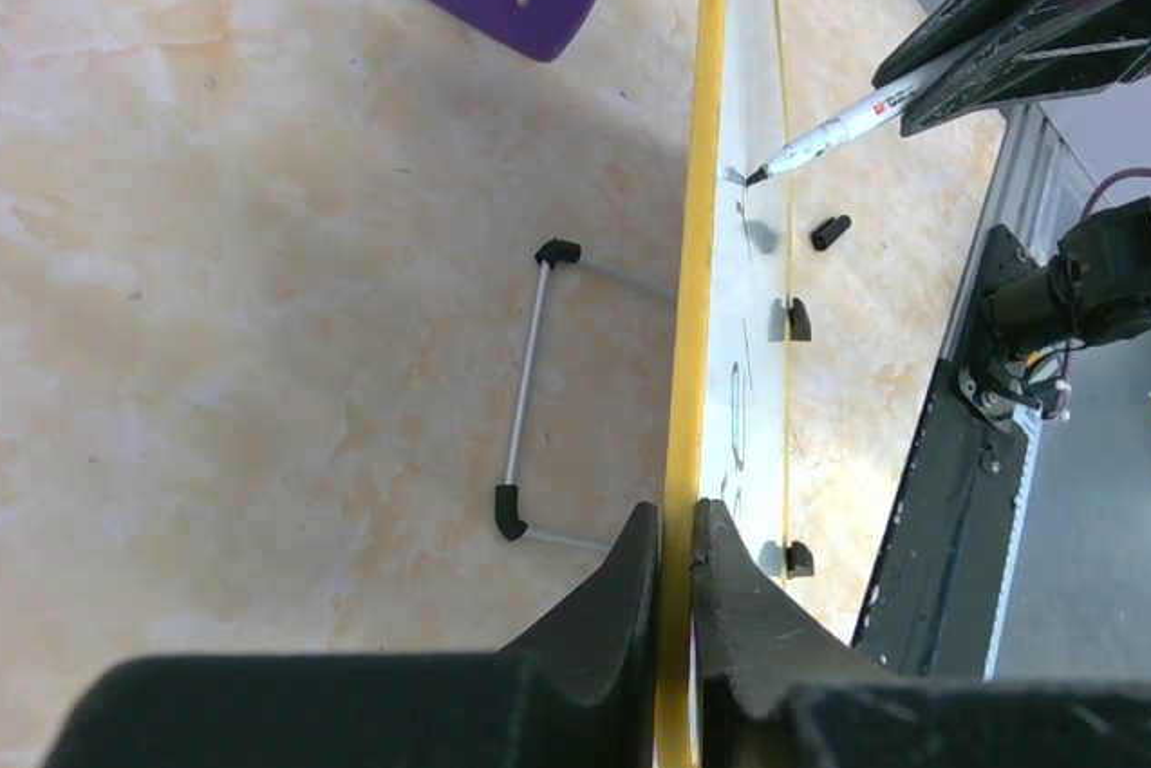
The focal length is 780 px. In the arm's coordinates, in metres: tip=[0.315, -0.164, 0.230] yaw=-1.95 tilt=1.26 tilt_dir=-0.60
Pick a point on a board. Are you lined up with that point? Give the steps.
Board: pixel (716, 374)
Spot straight below the gripper: (389, 606)
Error right in the picture ≈ 0.010 m
Error up in the picture ≈ 0.033 m
Picture right, in the arm's axes = (cos(yaw), sin(yaw)) = (cos(-1.95), sin(-1.95)) = (-0.370, -0.929)
Picture up, in the arm's axes = (-sin(yaw), cos(yaw)) = (0.929, -0.370)
Move = error right × picture right + error up × picture up = 0.010 × (-0.370, -0.929) + 0.033 × (0.929, -0.370) = (0.027, -0.022) m
Goal = tip + move = (0.315, -0.164) + (0.027, -0.022) = (0.342, -0.186) m
Length of the move = √(0.027² + (-0.022)²) = 0.035 m
Lined up (within 0.02 m)? 0.035 ≥ 0.02, so no
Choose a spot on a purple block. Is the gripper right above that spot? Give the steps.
Purple block: pixel (510, 22)
Spot straight below the gripper: (389, 606)
Error right in the picture ≈ 0.019 m
Error up in the picture ≈ 0.295 m
Picture right, in the arm's axes = (cos(yaw), sin(yaw)) = (cos(-1.95), sin(-1.95)) = (-0.370, -0.929)
Picture up, in the arm's axes = (-sin(yaw), cos(yaw)) = (0.929, -0.370)
Move = error right × picture right + error up × picture up = 0.019 × (-0.370, -0.929) + 0.295 × (0.929, -0.370) = (0.267, -0.127) m
Goal = tip + move = (0.315, -0.164) + (0.267, -0.127) = (0.582, -0.291) m
Length of the move = √(0.267² + (-0.127)²) = 0.296 m
Lined up (within 0.02 m)? 0.296 ≥ 0.02, so no
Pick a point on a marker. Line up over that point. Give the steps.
Marker: pixel (877, 111)
Spot straight below the gripper: (389, 606)
Error right in the picture ≈ 0.081 m
Error up in the picture ≈ 0.140 m
Picture right, in the arm's axes = (cos(yaw), sin(yaw)) = (cos(-1.95), sin(-1.95)) = (-0.370, -0.929)
Picture up, in the arm's axes = (-sin(yaw), cos(yaw)) = (0.929, -0.370)
Move = error right × picture right + error up × picture up = 0.081 × (-0.370, -0.929) + 0.140 × (0.929, -0.370) = (0.100, -0.127) m
Goal = tip + move = (0.315, -0.164) + (0.100, -0.127) = (0.415, -0.291) m
Length of the move = √(0.100² + (-0.127)²) = 0.162 m
Already lined up (within 0.02 m)? 0.162 ≥ 0.02, so no
